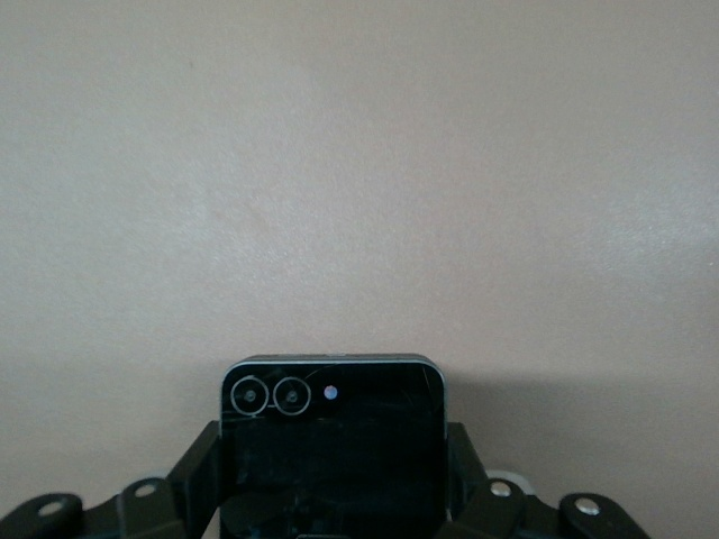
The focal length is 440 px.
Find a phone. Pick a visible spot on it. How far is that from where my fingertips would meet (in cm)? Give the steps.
Where the fingertips would meet: at (335, 438), depth ≈ 16.4 cm
Phone: at (333, 444), depth ≈ 13.6 cm
Forward = object depth - fingertip depth = 13.6 - 16.4 = -2.8 cm
Right of the fingertips ≈ 0.1 cm
Down from the fingertips ≈ -0.9 cm
Total distance = sqrt(forward^2 + right^2 + down^2) = sqrt((-2.8)^2 + 0.1^2 + (-0.9)^2) = 2.9 cm
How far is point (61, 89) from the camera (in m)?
0.184
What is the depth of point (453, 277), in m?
0.179
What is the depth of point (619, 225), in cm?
18.0
